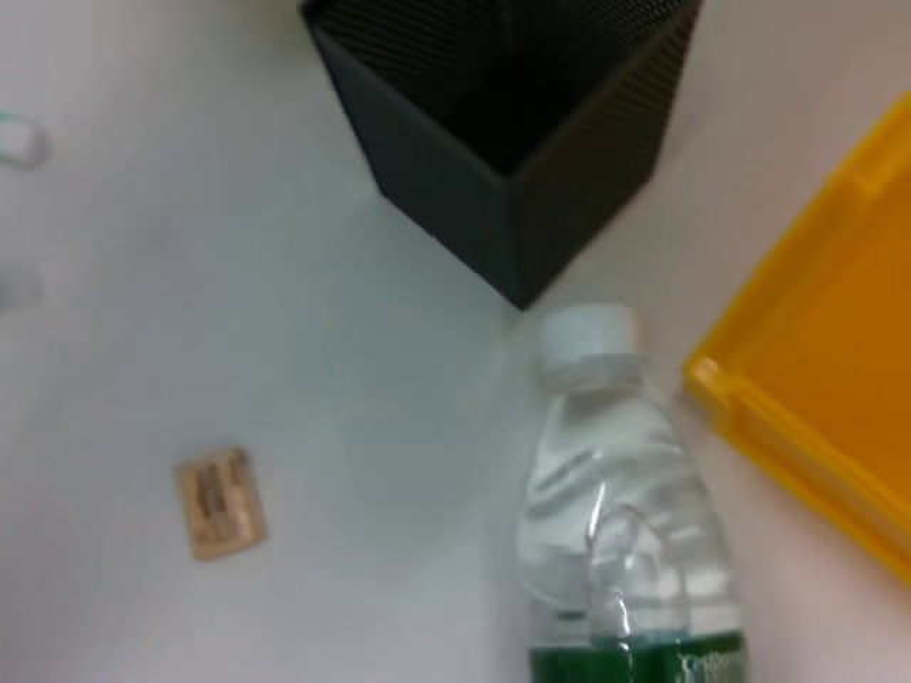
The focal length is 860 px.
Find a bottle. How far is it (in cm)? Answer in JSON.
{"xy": [624, 561], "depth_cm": 22.9}
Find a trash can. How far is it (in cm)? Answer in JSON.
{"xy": [507, 117], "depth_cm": 31.3}
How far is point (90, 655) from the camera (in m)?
0.279
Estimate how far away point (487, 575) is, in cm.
27.5
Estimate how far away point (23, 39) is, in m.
0.350
